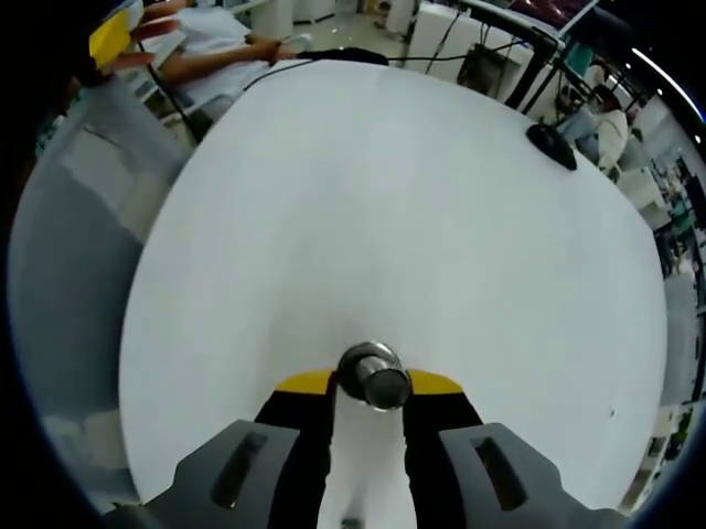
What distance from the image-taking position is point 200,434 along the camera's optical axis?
0.357 feet

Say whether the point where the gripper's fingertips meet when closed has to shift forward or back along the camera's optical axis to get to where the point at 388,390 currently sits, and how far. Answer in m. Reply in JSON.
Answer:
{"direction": "back", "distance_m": 0.049}

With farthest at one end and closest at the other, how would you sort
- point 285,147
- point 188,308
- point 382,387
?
point 285,147
point 188,308
point 382,387

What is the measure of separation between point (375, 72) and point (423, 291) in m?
0.32

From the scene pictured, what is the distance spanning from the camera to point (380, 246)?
0.17 m

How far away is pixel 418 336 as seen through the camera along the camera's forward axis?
14.8 centimetres

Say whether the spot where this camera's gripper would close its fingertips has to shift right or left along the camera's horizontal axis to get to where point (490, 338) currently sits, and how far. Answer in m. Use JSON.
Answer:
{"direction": "right", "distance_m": 0.092}

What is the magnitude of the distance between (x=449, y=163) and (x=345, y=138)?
0.10m

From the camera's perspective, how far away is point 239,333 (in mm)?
138

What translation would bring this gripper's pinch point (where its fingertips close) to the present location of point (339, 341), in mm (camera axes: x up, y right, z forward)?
(16, -18, 18)

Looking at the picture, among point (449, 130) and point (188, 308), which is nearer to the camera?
point (188, 308)

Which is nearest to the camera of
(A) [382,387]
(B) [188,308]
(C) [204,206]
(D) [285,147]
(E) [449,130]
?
(A) [382,387]

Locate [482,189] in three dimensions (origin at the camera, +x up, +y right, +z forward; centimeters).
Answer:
(7.7, 11.6, 19.3)

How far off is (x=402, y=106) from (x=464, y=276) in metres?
0.21

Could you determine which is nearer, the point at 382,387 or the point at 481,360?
the point at 382,387

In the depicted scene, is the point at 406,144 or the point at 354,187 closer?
the point at 354,187

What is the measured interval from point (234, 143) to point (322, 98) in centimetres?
11.6

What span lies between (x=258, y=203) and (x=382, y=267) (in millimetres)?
110

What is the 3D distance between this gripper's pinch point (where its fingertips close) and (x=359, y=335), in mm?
28

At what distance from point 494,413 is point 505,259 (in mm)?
127

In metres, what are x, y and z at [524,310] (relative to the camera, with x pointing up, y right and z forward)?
(-0.034, 0.136, 0.159)

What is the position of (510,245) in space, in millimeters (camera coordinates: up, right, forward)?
(22, 132, 177)

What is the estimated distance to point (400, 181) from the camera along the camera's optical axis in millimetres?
186

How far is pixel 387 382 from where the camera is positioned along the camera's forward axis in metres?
0.08

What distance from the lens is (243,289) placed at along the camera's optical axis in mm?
148

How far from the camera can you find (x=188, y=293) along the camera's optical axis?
14.2 cm

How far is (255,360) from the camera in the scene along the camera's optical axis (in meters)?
0.13
